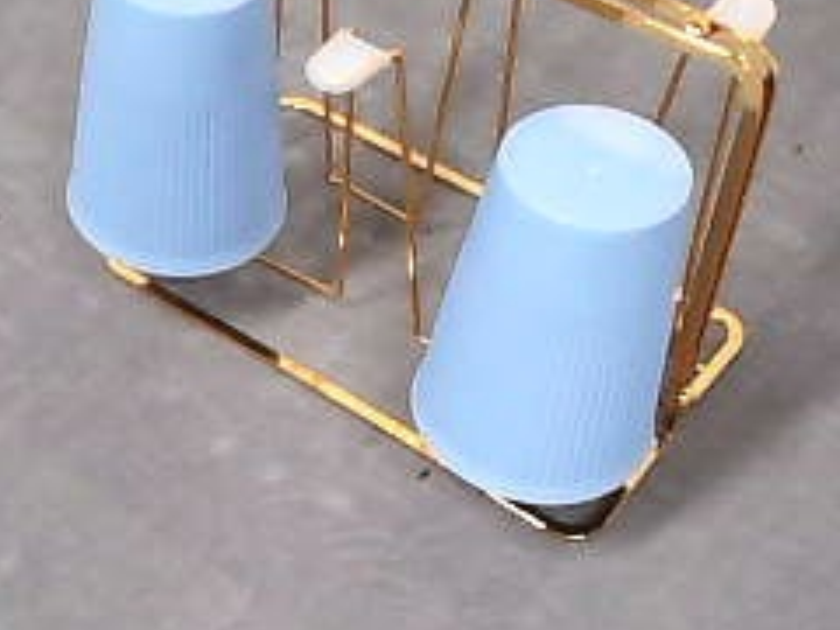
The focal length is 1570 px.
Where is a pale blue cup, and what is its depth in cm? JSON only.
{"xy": [537, 386], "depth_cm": 47.5}
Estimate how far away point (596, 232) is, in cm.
43.7
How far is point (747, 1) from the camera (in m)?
0.483
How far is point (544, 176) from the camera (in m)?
0.448
